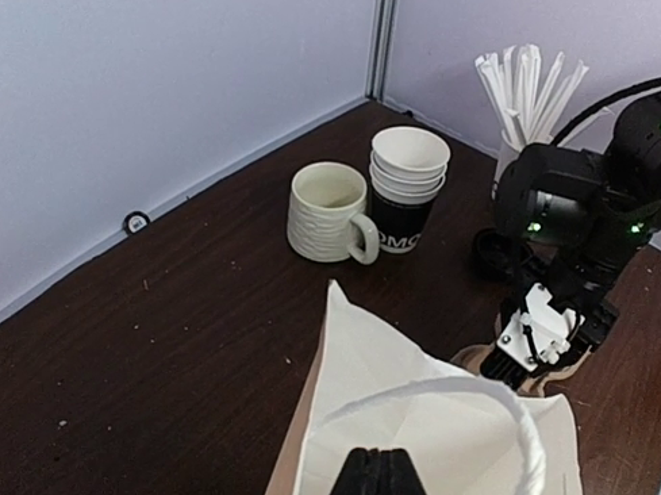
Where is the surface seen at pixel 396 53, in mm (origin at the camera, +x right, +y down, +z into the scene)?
(126, -382, 833)

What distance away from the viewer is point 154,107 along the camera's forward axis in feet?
1.81

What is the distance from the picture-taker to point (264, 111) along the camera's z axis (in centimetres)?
71.4

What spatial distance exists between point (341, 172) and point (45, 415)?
446 millimetres

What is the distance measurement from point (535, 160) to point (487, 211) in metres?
0.38

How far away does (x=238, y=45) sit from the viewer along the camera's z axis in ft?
1.97

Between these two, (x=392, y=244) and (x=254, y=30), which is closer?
(x=392, y=244)

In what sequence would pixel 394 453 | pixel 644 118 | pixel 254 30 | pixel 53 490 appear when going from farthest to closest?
1. pixel 254 30
2. pixel 53 490
3. pixel 644 118
4. pixel 394 453

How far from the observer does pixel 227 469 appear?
1.244ft

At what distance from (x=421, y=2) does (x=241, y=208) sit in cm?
49.9

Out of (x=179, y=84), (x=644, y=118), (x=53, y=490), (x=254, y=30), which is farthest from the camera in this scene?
(x=254, y=30)

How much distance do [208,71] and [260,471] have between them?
1.654ft

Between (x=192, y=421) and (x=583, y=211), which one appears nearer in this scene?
(x=583, y=211)

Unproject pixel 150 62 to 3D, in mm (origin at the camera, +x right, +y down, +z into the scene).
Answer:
(-230, -227, 510)

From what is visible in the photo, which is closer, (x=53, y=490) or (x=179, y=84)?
(x=53, y=490)

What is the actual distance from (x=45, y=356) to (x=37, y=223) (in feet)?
0.54

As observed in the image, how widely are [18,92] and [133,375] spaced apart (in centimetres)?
32.6

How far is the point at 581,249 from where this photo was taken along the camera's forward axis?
308 mm

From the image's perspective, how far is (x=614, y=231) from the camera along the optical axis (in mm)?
285

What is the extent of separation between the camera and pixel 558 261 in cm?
34.0

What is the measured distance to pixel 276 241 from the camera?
1.915ft

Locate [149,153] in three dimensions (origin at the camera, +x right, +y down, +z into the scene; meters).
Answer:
(-0.250, -0.126, 0.582)

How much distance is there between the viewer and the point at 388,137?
1.676ft
